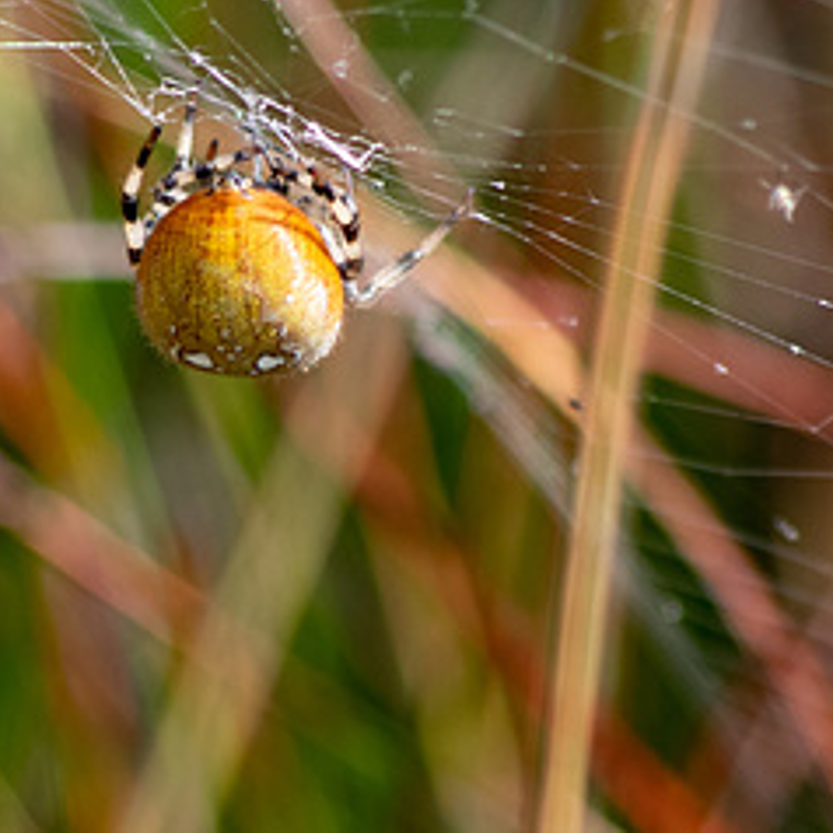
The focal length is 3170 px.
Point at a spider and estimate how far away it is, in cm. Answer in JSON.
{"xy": [250, 260], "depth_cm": 18.5}
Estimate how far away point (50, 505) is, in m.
0.196
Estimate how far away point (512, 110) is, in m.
0.213
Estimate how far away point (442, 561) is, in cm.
20.0
